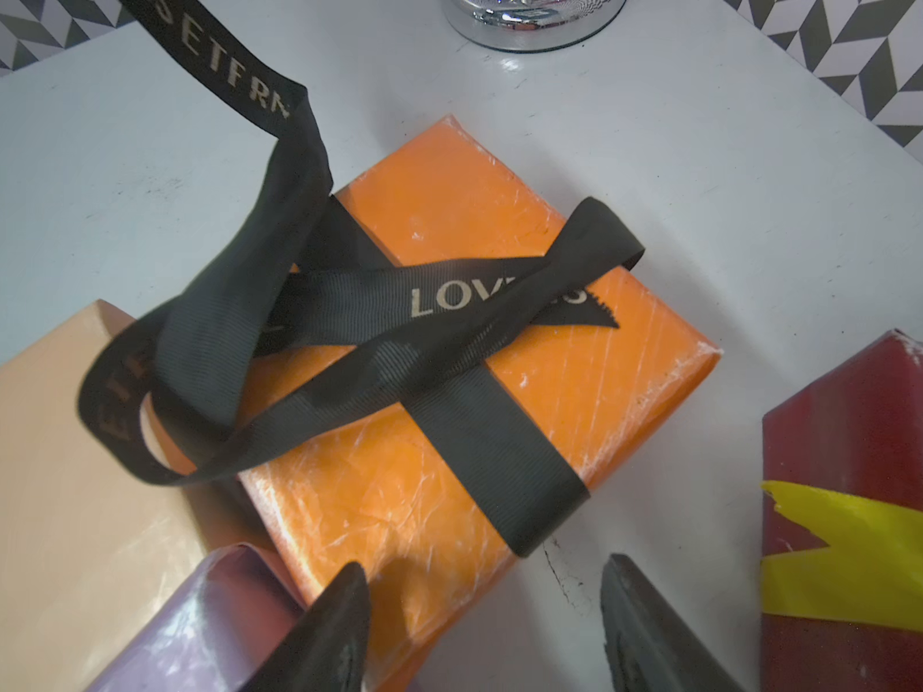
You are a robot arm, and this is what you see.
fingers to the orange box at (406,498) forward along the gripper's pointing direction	1.6 centimeters
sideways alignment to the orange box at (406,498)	1.2 centimeters left
